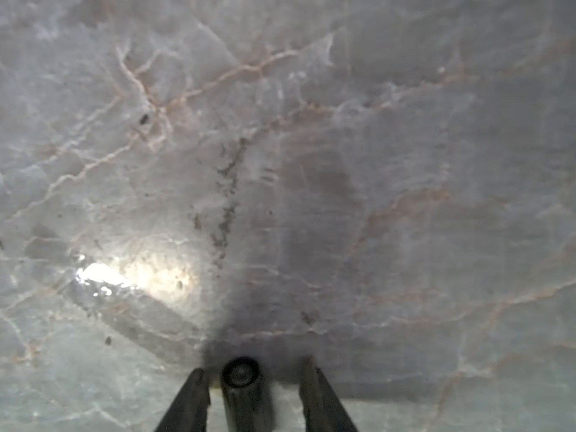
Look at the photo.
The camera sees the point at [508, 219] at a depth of 3.3 inches.
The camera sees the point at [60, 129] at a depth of 2.8 inches.
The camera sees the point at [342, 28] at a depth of 2.7 inches.
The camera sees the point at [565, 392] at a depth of 3.9 inches.
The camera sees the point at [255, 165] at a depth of 3.0 inches.
